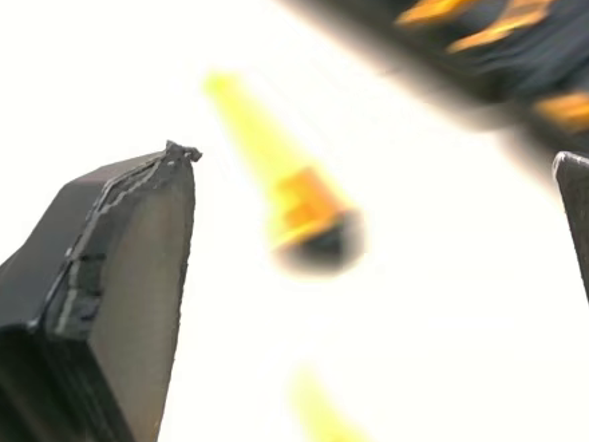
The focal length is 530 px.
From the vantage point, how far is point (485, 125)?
264 millimetres

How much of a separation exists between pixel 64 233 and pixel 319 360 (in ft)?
0.503

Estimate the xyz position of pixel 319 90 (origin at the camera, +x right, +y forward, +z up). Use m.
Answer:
(0.014, 0.300, 0.075)

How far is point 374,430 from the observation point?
0.187 meters

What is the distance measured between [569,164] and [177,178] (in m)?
0.071

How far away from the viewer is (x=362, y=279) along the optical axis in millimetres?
224

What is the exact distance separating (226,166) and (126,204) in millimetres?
207

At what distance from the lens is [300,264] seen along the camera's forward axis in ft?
0.758

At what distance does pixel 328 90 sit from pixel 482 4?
0.099m

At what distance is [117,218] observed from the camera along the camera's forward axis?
6.8 cm

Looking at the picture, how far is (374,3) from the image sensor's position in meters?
0.298

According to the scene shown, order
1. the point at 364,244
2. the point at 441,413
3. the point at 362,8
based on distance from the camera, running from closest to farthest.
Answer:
the point at 441,413
the point at 364,244
the point at 362,8

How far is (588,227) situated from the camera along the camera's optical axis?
86 mm

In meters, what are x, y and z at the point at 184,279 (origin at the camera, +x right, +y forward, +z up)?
(-0.019, 0.094, -0.010)

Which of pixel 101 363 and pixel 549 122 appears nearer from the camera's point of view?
pixel 101 363

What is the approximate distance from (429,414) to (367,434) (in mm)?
24

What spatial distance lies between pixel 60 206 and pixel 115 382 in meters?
0.023

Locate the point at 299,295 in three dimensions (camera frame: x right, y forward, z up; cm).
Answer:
(0.2, 22.2, -3.1)

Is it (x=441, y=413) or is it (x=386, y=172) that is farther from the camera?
(x=386, y=172)

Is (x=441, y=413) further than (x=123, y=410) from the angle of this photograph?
Yes

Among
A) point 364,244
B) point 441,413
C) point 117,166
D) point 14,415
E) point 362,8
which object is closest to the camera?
point 14,415

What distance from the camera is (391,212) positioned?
0.243 m

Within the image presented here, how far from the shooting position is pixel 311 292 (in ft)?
0.731
